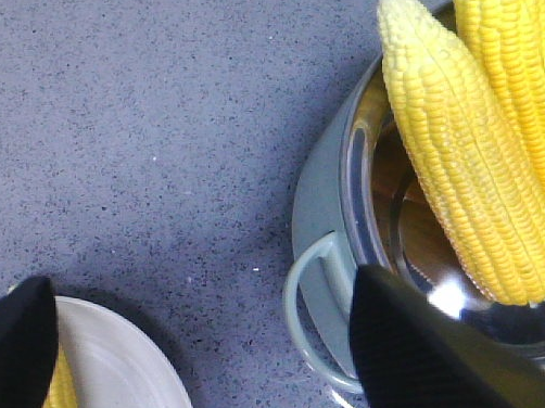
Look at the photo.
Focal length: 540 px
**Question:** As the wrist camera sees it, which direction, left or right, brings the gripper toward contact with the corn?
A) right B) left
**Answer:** A) right

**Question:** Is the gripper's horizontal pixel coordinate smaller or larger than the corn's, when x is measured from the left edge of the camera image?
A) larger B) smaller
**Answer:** B) smaller

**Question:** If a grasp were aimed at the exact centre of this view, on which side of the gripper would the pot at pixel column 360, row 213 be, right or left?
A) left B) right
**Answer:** B) right

